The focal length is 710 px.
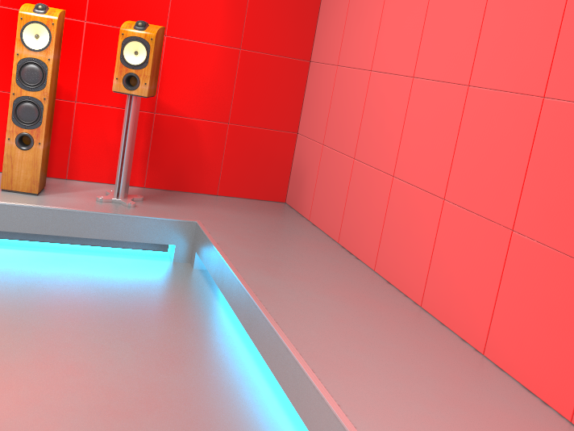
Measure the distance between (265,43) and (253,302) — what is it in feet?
7.69

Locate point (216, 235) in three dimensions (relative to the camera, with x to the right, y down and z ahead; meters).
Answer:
(-0.38, 0.11, 3.86)

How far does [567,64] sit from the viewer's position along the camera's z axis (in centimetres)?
248

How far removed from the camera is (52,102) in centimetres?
405

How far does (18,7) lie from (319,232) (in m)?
2.26

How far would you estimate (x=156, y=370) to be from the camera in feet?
8.94

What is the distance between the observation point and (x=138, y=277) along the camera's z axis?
12.3 ft

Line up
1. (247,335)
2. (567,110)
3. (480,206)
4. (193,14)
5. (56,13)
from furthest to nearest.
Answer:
(193,14), (56,13), (247,335), (480,206), (567,110)

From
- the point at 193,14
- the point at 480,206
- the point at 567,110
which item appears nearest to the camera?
the point at 567,110

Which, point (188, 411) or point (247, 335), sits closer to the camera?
point (188, 411)

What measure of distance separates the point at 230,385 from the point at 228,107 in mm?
2473

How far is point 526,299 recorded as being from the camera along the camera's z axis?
2570mm

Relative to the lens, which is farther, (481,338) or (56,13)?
(56,13)

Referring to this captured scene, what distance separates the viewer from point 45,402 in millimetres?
2362

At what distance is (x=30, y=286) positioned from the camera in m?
3.34

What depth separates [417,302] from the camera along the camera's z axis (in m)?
3.27

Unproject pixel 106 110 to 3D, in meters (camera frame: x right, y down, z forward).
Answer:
(-1.16, -0.67, 4.53)

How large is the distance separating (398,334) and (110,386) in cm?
112

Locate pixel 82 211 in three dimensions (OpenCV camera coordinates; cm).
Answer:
(-111, -2, 386)

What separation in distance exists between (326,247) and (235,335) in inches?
39.2

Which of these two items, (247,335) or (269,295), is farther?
(247,335)

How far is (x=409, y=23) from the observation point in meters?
3.57

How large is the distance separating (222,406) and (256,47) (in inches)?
111
